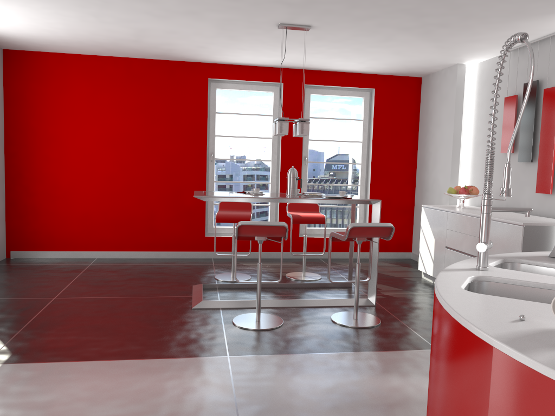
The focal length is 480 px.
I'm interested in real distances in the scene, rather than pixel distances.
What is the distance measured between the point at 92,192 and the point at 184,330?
3.23 m

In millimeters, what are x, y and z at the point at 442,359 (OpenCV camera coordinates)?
(504, 462, 1467)

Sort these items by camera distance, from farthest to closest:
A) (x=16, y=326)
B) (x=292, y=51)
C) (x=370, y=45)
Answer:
(x=292, y=51)
(x=370, y=45)
(x=16, y=326)

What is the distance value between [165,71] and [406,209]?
3.84 m

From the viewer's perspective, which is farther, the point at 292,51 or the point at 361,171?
the point at 361,171

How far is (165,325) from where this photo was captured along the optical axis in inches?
149

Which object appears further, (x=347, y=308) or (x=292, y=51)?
(x=292, y=51)

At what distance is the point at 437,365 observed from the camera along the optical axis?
153cm

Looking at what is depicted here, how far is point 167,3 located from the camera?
401cm

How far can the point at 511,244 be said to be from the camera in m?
4.07

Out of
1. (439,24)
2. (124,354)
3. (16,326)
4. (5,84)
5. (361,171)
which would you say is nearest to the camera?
(124,354)

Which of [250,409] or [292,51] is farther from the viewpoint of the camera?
[292,51]

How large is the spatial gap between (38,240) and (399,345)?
4791 mm

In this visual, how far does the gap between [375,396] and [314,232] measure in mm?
4210

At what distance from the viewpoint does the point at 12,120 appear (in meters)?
5.98

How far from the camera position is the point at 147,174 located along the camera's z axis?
6.30 metres

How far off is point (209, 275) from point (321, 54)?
289cm

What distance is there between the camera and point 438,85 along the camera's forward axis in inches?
249

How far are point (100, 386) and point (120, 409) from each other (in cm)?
32

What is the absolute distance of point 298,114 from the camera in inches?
258

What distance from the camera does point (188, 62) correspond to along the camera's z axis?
246 inches

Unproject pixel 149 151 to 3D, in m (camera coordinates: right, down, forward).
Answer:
(-1.67, -0.73, 6.28)

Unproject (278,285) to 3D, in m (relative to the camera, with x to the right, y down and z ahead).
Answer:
(0.01, 0.81, 5.06)
